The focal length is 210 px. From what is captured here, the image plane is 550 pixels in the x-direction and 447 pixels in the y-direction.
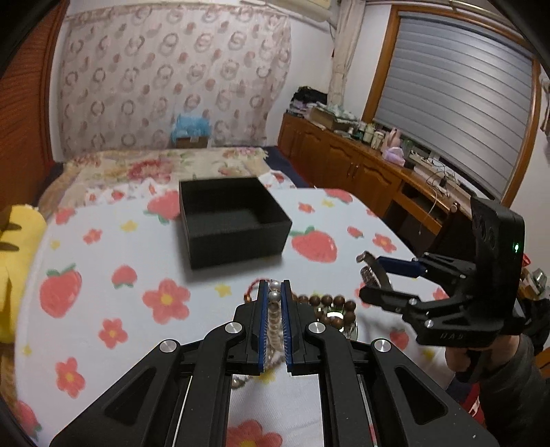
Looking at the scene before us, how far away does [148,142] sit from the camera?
1.633 meters

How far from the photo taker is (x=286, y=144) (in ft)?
7.130

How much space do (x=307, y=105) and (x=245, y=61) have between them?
0.775 metres

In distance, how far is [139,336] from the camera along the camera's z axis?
0.161m

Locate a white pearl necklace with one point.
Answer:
(274,311)

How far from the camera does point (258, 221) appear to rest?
13.51 inches

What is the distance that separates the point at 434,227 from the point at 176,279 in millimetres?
1287

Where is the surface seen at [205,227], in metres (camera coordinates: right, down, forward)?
(-0.103, -0.009, 0.304)

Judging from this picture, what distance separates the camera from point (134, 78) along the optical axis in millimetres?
1155

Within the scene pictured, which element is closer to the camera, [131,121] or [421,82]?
[421,82]

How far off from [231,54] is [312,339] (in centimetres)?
222.0

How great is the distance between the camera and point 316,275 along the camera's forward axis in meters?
0.282

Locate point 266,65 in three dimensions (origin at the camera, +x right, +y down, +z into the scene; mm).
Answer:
(-85, -1662, 1599)

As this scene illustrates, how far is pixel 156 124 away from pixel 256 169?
4.093ft

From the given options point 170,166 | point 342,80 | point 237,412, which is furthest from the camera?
point 342,80

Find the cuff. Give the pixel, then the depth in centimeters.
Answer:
(373, 271), 18.7 centimeters

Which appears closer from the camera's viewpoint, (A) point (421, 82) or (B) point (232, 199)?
(B) point (232, 199)

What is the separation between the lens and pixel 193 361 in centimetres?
6.3

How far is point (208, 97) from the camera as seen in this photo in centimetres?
165.1
